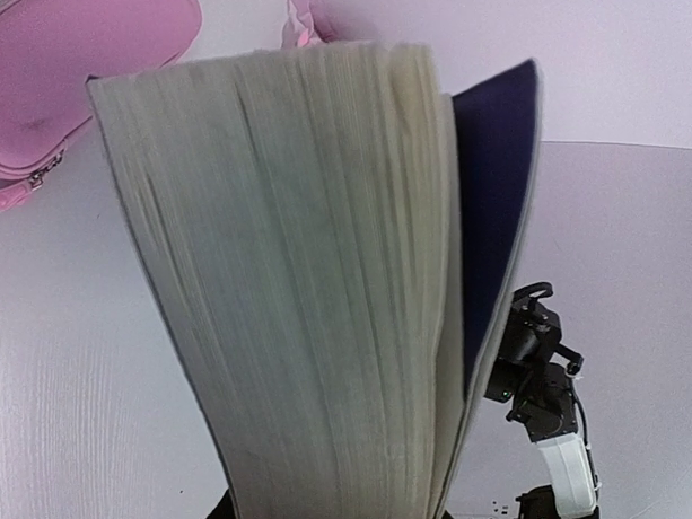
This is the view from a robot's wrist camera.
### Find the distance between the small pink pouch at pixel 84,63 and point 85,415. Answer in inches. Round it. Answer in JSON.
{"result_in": 10}

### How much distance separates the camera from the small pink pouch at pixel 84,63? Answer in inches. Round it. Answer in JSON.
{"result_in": 7}

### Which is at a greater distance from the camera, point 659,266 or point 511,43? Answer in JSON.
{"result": "point 659,266"}

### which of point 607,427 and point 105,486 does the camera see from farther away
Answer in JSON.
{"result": "point 607,427"}

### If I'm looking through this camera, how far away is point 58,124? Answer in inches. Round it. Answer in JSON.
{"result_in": 7}

